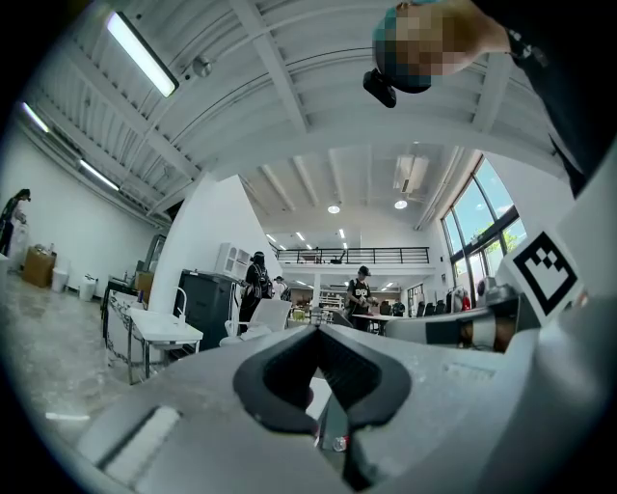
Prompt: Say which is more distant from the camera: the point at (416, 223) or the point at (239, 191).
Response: The point at (416, 223).

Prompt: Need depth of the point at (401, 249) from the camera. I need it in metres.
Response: 5.69 meters.

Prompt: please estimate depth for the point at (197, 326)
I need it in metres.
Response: 1.17 meters.

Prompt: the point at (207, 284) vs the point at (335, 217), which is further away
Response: The point at (335, 217).

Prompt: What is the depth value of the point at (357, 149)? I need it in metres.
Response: 4.10 meters.

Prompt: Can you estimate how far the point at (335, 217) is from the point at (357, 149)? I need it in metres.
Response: 3.37 meters.

